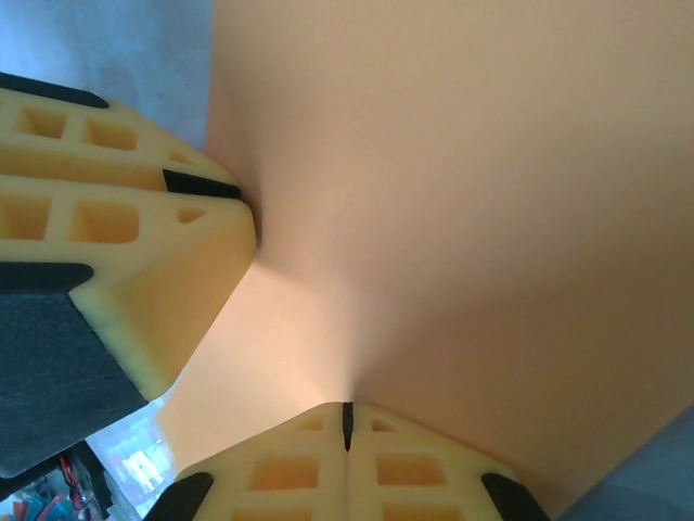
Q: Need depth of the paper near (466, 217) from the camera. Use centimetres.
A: 6.3 cm
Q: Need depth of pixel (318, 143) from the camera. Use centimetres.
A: 7.8 cm
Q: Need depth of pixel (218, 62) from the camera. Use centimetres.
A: 8.9 cm
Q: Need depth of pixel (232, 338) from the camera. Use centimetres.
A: 12.4 cm
